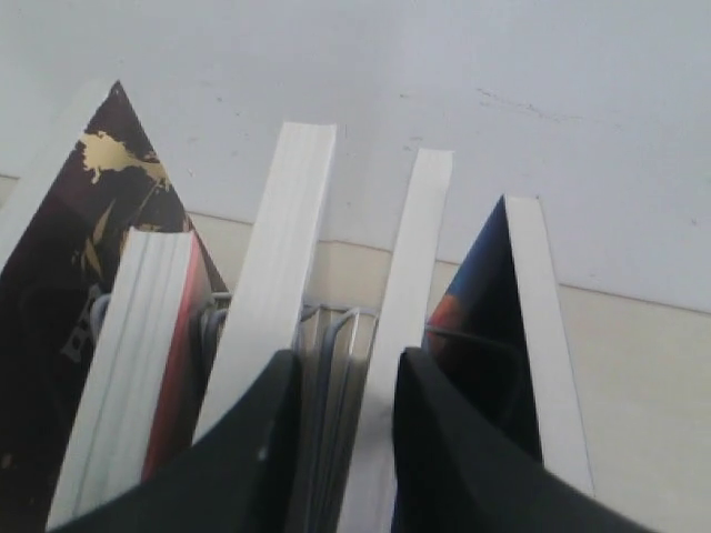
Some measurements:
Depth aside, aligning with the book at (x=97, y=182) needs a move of 85 mm to the left and 26 mm up.
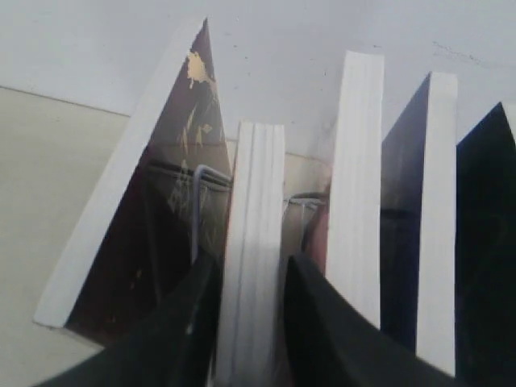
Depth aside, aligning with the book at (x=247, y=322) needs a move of 2 mm to the left and 1 mm down.
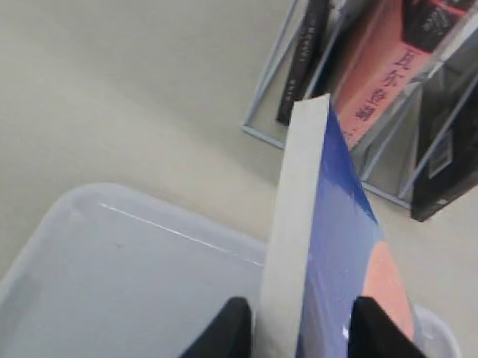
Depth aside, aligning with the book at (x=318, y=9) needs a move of 10 mm to the right and 76 mm up.
